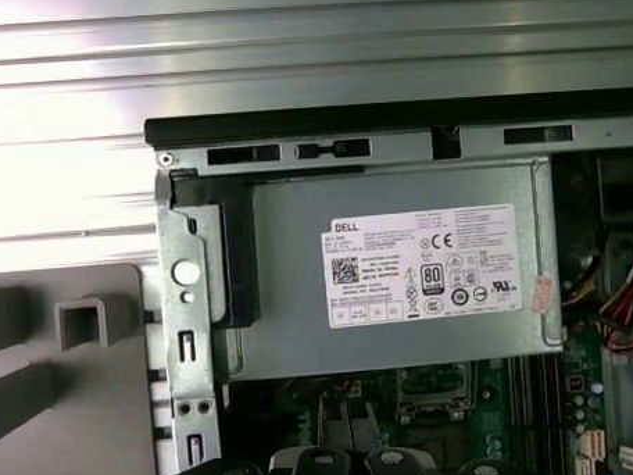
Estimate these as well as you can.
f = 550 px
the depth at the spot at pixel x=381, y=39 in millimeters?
373
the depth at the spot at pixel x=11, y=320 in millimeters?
348
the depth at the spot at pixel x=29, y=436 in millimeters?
362
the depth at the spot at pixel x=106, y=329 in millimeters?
326
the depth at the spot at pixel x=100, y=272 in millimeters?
366
